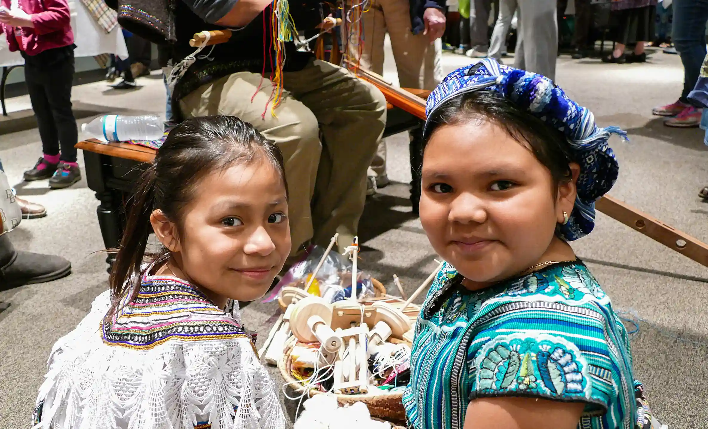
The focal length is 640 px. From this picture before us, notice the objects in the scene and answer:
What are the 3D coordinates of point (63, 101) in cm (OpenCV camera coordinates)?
(-138, -53, 301)

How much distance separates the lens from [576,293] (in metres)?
0.75

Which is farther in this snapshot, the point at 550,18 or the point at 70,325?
the point at 550,18

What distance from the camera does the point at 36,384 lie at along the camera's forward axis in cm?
160

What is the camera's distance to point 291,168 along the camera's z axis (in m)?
1.87

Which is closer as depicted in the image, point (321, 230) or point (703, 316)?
point (703, 316)

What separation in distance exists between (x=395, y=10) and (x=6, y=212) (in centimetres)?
176

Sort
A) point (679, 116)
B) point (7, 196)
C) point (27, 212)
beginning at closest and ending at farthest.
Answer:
point (7, 196) < point (27, 212) < point (679, 116)

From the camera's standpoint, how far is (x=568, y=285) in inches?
30.0

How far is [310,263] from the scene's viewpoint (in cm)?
204

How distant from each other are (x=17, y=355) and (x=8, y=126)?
303 cm

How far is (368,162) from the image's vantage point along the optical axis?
2.15 meters

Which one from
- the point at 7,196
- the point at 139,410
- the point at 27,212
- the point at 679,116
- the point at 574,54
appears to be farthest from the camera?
the point at 574,54

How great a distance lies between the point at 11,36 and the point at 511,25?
506 cm

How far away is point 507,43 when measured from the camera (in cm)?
704

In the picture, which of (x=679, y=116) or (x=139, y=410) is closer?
(x=139, y=410)

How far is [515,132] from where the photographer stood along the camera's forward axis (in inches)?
29.5

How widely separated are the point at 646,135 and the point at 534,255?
10.9ft

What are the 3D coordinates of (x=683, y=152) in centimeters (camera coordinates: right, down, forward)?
(174, -33, 335)

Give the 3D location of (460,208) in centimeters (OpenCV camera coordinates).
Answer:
(12, -1, 75)

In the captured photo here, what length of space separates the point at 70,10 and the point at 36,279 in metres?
1.99

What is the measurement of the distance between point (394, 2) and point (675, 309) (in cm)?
170

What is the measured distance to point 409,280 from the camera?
2.13 meters
